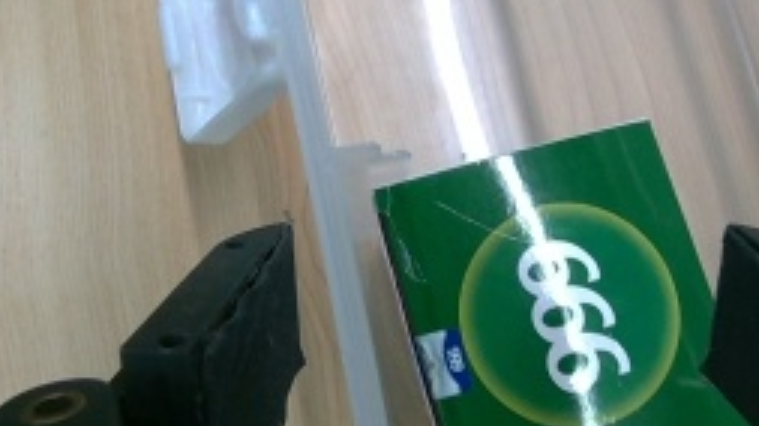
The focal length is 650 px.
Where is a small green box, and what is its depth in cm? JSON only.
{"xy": [544, 262], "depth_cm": 16.1}
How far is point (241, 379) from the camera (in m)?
0.077
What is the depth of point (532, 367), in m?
0.156
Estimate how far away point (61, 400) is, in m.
0.066
